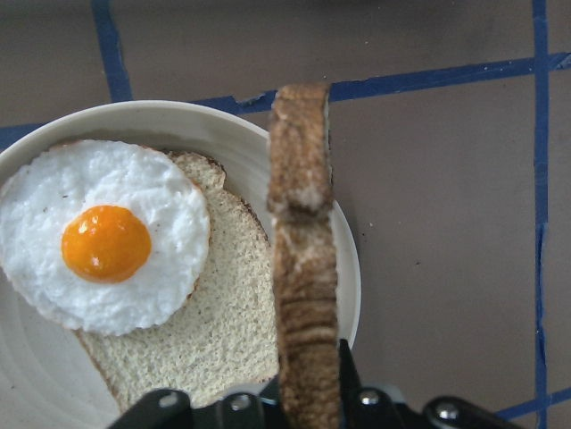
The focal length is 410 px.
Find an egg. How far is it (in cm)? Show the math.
Position in the image: (105, 222)
Edge pixels: (104, 141), (104, 333)
Apparent size = 333 − 141 = 192 px
Actual size ≈ 8.8 cm
Distance = focal length × actual size ÷ apparent size = 410 × 8.8 ÷ 192 = 18.8 cm
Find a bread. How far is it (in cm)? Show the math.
Position in the image: (300, 196)
Edge pixels: (273, 258), (334, 255)
Apparent size = √((334 − 273)² + (258 − 255)²) = 61 px
Actual size ≈ 1.5 cm
Distance = focal length × actual size ÷ apparent size = 410 × 1.5 ÷ 61 = 10.1 cm
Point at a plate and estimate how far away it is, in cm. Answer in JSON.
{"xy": [52, 388], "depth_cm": 20.8}
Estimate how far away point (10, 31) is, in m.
0.186
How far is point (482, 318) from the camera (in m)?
0.274
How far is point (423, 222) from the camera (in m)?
0.251
